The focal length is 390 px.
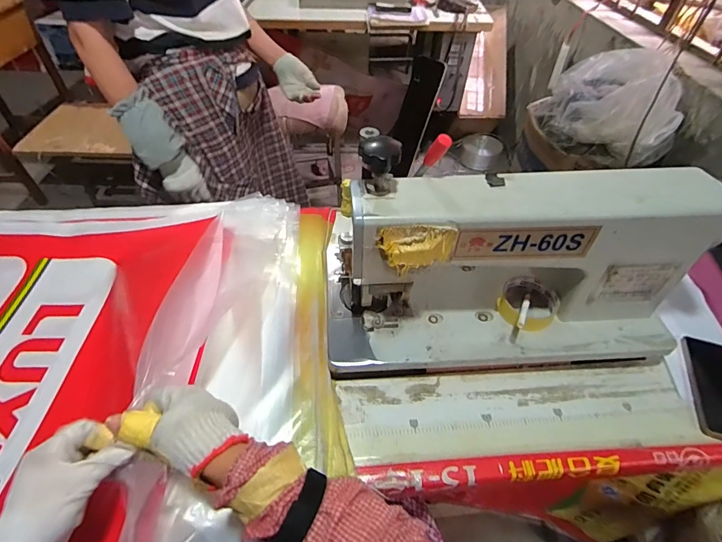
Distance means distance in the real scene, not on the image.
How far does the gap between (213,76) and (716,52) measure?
4.986 ft

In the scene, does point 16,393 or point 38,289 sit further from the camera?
point 38,289

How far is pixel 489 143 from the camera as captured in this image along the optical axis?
237.1cm

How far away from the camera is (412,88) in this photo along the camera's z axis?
6.528ft

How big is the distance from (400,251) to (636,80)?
1211mm

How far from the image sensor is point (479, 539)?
111.9cm

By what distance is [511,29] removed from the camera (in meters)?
2.222

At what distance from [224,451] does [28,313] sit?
0.460 m

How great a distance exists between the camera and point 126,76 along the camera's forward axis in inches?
29.32

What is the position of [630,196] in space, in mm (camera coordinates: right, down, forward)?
(315, -88, 464)

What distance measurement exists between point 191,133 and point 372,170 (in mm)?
588

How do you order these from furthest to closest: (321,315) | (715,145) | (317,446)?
1. (715,145)
2. (321,315)
3. (317,446)

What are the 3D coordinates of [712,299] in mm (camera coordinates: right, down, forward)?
(606, 49, 689)

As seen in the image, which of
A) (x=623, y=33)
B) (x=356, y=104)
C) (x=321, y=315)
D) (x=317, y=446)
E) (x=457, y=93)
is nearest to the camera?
(x=317, y=446)

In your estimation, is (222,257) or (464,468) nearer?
(464,468)

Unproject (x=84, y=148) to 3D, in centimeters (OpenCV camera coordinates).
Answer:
(-121.3, -53.6, 168.9)

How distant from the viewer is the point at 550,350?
55.7cm

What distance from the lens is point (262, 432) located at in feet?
1.604

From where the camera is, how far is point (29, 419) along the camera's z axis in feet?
1.579

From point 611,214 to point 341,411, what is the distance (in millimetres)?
411

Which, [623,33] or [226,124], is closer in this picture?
[226,124]

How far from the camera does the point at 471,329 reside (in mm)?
580

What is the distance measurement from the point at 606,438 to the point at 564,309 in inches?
6.83
